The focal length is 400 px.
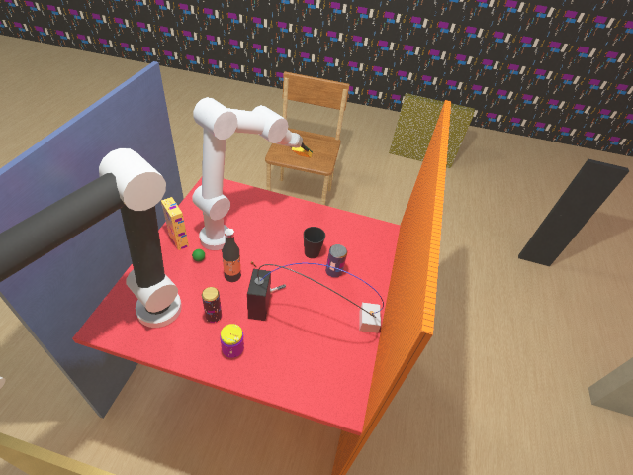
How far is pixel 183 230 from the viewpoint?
1443mm

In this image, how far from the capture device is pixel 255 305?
1265 millimetres

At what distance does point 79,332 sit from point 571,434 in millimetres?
2240

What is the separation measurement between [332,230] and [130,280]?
79.6 centimetres

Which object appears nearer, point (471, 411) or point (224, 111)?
point (224, 111)

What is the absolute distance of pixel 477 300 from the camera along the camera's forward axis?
248.8 cm

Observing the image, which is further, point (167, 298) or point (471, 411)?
point (471, 411)

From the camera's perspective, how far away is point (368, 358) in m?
1.275

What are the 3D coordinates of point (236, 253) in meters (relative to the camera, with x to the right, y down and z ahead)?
(-0.267, 0.055, 1.331)

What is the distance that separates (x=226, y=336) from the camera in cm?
117.2

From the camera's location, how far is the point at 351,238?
5.356 ft

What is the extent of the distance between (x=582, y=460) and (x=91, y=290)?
2312 mm

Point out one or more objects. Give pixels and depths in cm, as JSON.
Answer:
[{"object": "jar", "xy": [231, 340], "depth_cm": 116.5}, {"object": "can", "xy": [336, 260], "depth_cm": 140.8}, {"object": "bottle", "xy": [230, 257], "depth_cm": 132.5}, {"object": "cup", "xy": [314, 237], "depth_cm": 154.0}]

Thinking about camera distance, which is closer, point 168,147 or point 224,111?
point 224,111

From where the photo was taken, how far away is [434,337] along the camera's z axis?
2271 mm

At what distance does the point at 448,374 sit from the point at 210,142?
171.4 centimetres

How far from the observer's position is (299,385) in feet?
3.911

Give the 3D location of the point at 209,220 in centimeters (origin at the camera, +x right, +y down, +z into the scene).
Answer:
(-38.6, -6.2, 143.0)
